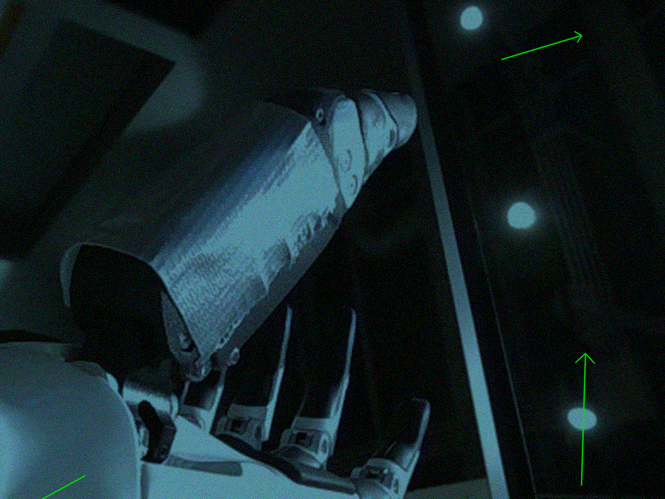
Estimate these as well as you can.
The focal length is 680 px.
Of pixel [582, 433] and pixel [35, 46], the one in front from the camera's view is pixel [582, 433].
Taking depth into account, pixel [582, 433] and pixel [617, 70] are 1.83 meters apart.
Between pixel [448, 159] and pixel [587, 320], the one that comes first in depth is pixel [448, 159].
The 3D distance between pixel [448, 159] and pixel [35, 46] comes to 3.97 meters.
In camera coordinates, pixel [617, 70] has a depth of 3.52 meters.
